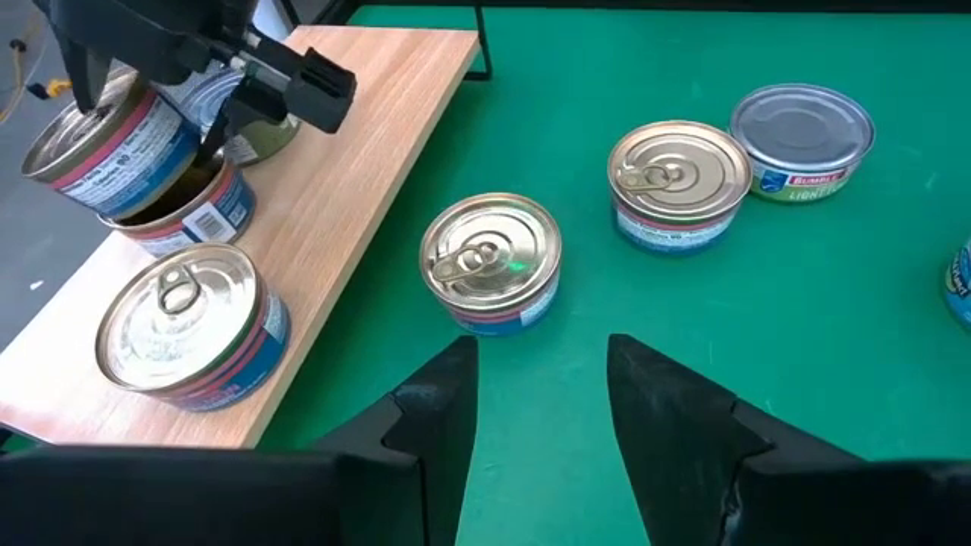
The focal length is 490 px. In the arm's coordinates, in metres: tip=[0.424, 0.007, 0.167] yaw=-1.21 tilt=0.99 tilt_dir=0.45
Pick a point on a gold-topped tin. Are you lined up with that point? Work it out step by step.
Gold-topped tin: pixel (489, 260)
Going straight down, the gripper lands at: (560, 517)
Error right in the picture: about -0.028 m
Error up in the picture: about 0.131 m
Picture right, in the arm's axes = (cos(yaw), sin(yaw)) = (cos(-1.21), sin(-1.21)) = (0.353, -0.936)
Picture up, in the arm's axes = (-sin(yaw), cos(yaw)) = (0.936, 0.353)
Move = error right * picture right + error up * picture up = -0.028 * (0.353, -0.936) + 0.131 * (0.936, 0.353) = (0.113, 0.072) m
New position = tip + move = (0.424, 0.007) + (0.113, 0.072) = (0.537, 0.079) m
Length of the move = sqrt(0.113^2 + 0.072^2) = 0.134 m
Lined up (within 0.02 m)? 0.134 >= 0.02, so no
